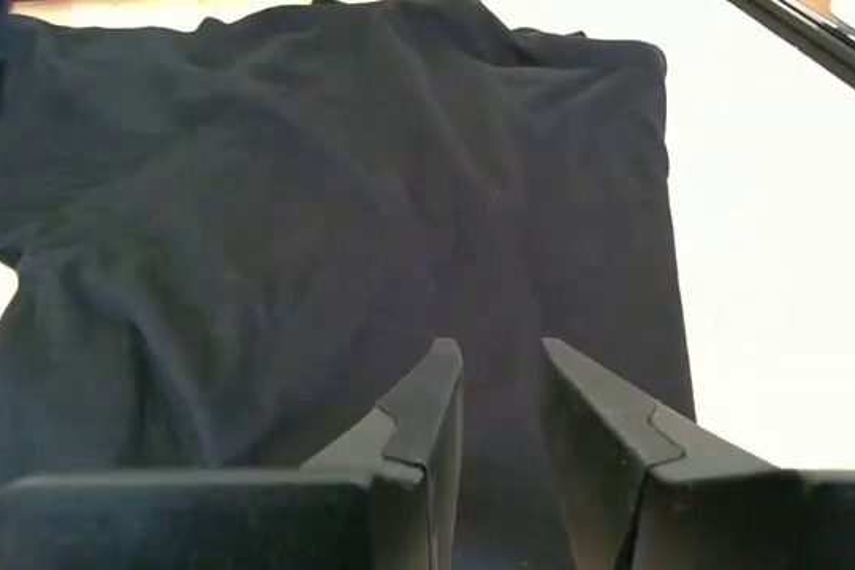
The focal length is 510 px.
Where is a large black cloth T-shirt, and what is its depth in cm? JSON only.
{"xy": [298, 189], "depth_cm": 28.8}
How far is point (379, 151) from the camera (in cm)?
30.8
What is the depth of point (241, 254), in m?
0.26
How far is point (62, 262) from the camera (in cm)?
24.3
